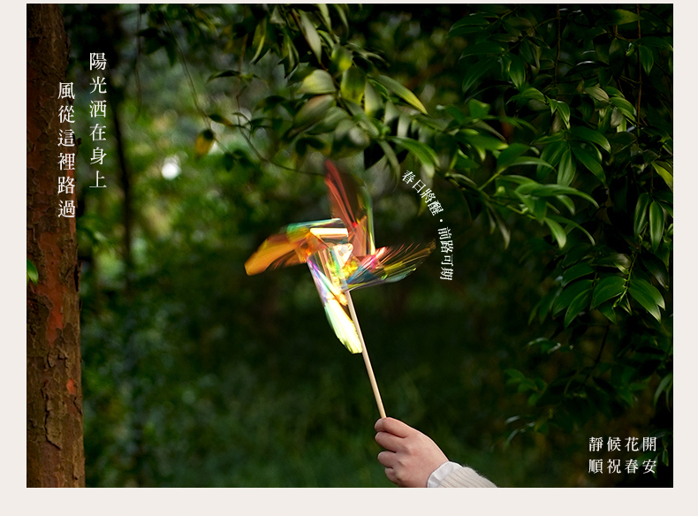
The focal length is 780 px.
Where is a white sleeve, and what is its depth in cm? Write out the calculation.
Position in the image: (457, 477)
Endpoints: (429, 475), (496, 486)
Size in pixels = √((496 − 429)² + (486 − 475)²) = 68 px
Real size ≈ 7.6 cm
Depth = focal length × real size / size in pixels = 780 × 7.6 / 68 = 87.2 cm
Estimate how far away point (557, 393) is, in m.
1.09
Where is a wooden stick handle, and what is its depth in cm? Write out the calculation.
Position in the image: (366, 357)
Endpoints: (346, 291), (383, 416)
Size in pixels = √((383 − 346)² + (416 − 291)²) = 130 px
Real size ≈ 14.9 cm
Depth = focal length × real size / size in pixels = 780 × 14.9 / 130 = 89.4 cm
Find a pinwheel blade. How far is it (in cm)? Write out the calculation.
Position in the image: (334, 296)
Endpoints: (320, 250), (352, 352)
Size in pixels = √((352 − 320)² + (352 − 250)²) = 107 px
Real size ≈ 13.0 cm
Depth = focal length × real size / size in pixels = 780 × 13.0 / 107 = 94.8 cm
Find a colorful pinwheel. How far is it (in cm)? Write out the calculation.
Position in the image: (340, 258)
Endpoints: (326, 163), (384, 415)
Size in pixels = √((384 − 326)² + (415 − 163)²) = 259 px
Real size ≈ 31.7 cm
Depth = focal length × real size / size in pixels = 780 × 31.7 / 259 = 95.5 cm
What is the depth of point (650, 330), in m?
1.01
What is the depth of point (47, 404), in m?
0.98
